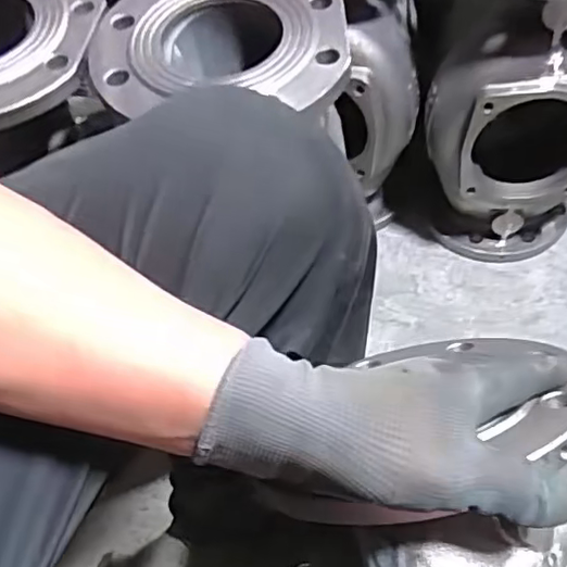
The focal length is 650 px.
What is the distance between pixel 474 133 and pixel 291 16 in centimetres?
23.1

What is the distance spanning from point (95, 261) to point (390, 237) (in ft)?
2.147

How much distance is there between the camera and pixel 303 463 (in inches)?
10.73

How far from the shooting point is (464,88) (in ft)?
2.283

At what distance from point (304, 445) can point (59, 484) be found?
0.151 m

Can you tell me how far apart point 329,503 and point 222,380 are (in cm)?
9.0

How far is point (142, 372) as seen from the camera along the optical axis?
0.276 m

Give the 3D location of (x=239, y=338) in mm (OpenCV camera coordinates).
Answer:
(-19, 26, 292)

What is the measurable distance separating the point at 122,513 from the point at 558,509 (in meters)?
0.575

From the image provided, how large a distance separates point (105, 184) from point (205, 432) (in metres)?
0.132

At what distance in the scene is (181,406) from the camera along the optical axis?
27.8cm

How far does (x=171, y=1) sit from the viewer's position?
0.625m

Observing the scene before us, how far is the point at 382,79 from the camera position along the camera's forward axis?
0.729m

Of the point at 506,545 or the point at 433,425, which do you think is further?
the point at 506,545

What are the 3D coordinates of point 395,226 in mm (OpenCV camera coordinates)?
(158, -71, 920)

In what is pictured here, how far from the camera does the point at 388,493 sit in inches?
10.42

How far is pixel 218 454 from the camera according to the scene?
292mm

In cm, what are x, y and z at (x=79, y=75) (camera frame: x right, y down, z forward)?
(-15.9, -15.7, 58.5)

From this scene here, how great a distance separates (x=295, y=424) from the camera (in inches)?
10.71
